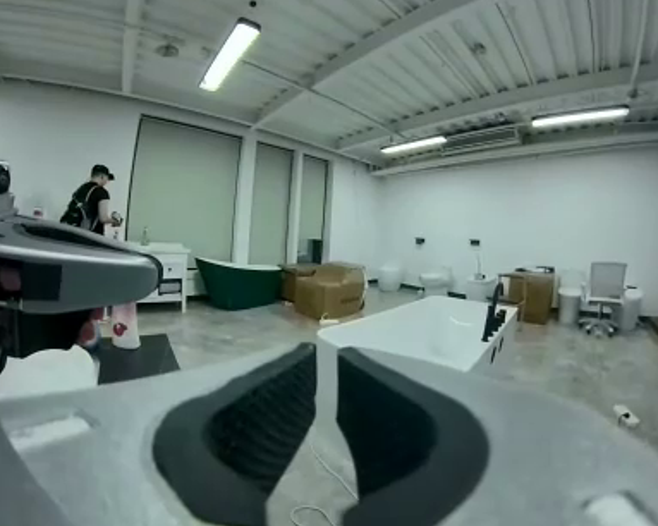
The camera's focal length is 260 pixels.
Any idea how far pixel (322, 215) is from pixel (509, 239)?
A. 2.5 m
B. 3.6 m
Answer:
B
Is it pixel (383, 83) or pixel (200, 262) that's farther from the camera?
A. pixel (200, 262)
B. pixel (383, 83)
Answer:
A
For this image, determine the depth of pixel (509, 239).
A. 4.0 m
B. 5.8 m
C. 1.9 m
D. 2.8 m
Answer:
A
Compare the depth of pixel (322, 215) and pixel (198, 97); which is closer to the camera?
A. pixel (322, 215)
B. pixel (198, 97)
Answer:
B
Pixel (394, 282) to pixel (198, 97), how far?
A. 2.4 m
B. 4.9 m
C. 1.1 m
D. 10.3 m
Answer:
B
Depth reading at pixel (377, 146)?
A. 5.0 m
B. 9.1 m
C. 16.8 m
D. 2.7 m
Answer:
A
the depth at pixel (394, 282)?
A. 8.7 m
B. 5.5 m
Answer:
B
